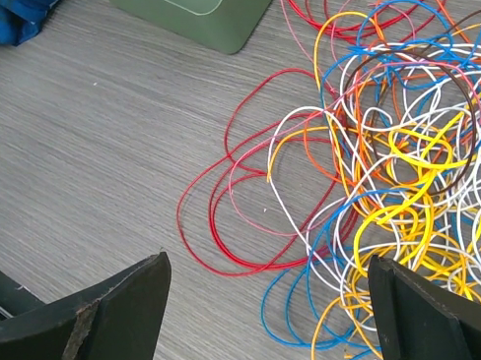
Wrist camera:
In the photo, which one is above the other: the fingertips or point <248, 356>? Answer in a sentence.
The fingertips appear above point <248, 356> in the photo.
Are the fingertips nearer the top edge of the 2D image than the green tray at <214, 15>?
No.
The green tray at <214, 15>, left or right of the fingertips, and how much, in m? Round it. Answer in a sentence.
For the fingers to line up with the green tray at <214, 15>, the hand should shift 0.05 m left.
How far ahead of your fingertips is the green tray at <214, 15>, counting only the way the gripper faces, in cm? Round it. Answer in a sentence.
Projected onto the approach axis, the distance from the fingertips to the green tray at <214, 15> comes to 24 cm.
